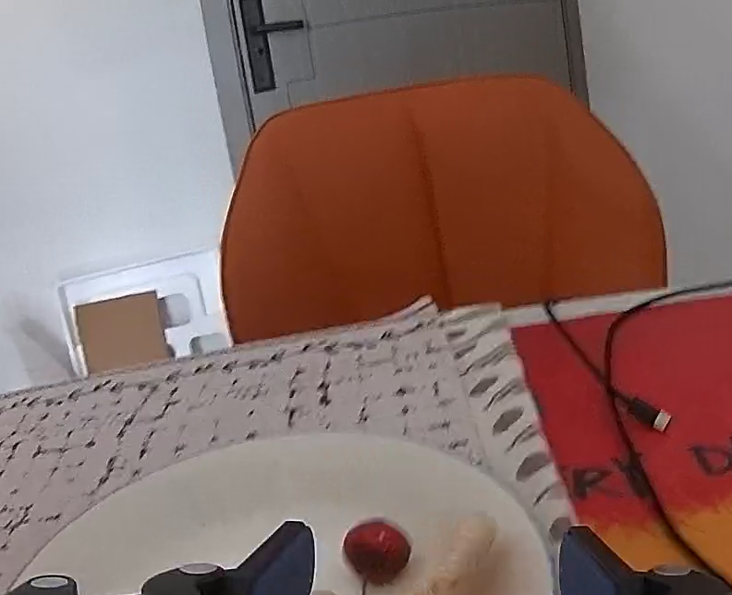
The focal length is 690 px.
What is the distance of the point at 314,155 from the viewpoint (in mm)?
736

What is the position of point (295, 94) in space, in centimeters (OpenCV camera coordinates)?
(-17.3, -48.4, 159.9)

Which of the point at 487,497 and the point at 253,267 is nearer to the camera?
the point at 487,497

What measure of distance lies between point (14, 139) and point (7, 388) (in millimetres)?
633

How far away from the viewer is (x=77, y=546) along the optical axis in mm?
259

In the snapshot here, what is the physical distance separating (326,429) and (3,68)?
5.378ft

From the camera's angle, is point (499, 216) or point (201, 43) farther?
point (201, 43)

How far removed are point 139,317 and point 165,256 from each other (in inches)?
6.63

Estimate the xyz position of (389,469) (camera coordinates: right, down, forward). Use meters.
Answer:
(0.009, 0.069, 0.273)

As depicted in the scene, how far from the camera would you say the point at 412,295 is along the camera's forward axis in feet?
2.481

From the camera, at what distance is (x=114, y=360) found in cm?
172.3

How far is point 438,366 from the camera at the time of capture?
1.343 feet

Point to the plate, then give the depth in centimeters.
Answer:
[189, 501], 28.7 centimeters

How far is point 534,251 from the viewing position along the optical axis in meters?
0.755

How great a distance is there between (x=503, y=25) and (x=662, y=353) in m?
1.360

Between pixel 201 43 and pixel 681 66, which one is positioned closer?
pixel 681 66

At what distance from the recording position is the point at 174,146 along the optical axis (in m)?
1.637

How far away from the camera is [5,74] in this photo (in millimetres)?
1552
